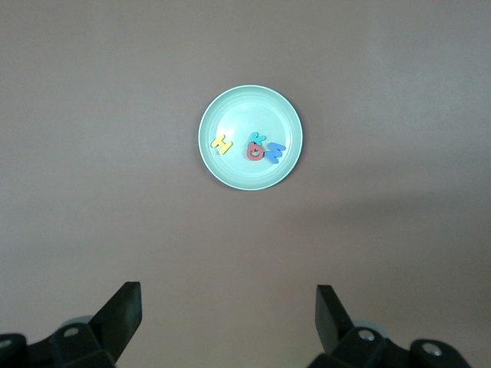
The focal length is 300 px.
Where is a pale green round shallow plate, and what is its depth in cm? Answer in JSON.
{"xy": [253, 115], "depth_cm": 58.2}
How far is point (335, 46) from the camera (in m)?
0.564
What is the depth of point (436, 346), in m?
0.096
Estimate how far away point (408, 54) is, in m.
0.562
